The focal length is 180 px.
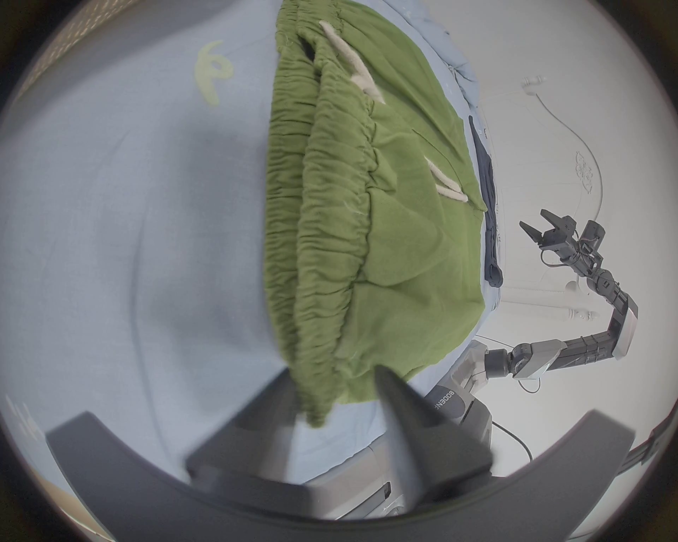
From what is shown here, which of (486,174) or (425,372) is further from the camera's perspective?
(486,174)

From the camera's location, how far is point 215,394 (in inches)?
2.48

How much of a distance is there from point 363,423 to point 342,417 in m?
0.04

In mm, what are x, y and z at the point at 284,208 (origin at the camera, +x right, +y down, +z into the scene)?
(-23, -25, 70)

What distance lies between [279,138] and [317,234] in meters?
0.05

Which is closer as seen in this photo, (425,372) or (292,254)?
(292,254)

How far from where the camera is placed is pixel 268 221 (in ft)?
0.23

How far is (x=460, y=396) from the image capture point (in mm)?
235

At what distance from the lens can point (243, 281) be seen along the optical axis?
7.3 centimetres

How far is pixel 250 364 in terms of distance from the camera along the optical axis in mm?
75

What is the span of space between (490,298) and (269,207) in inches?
33.03

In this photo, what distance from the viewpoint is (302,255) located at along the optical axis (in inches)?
2.69

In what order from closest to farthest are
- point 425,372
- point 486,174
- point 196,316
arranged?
point 196,316, point 425,372, point 486,174

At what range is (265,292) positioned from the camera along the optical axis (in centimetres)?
7.4

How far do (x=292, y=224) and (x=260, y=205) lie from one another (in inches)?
0.83

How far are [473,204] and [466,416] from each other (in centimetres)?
36.0

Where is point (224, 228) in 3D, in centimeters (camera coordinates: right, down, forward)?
(-4.8, -1.7, 6.7)

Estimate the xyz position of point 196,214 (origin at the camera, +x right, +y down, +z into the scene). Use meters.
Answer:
(-0.057, -0.022, 0.059)

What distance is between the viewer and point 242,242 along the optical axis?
72mm

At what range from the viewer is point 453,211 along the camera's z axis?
16.4 cm

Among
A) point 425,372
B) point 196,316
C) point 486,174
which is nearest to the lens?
point 196,316

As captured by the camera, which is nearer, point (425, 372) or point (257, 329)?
point (257, 329)

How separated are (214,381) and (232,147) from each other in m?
0.10
